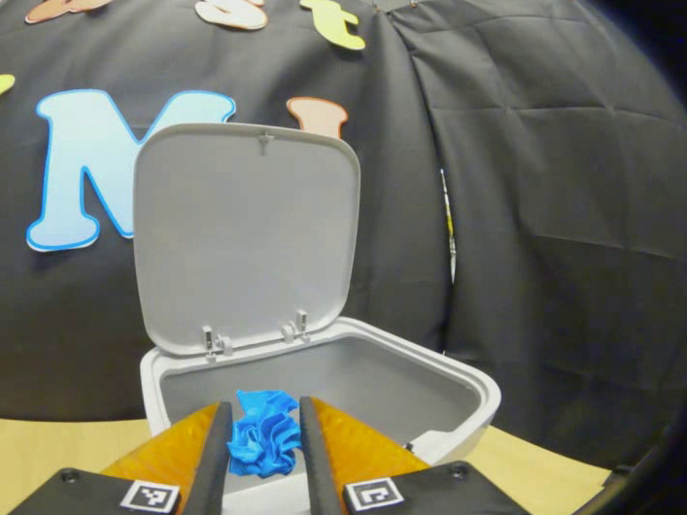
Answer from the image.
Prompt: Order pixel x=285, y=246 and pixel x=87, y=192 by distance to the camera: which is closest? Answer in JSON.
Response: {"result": "pixel x=285, y=246"}

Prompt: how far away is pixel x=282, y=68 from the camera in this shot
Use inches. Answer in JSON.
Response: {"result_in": 25.0}

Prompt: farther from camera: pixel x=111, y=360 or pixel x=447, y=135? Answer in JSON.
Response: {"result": "pixel x=447, y=135"}

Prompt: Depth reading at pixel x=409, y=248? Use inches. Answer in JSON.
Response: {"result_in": 35.1}

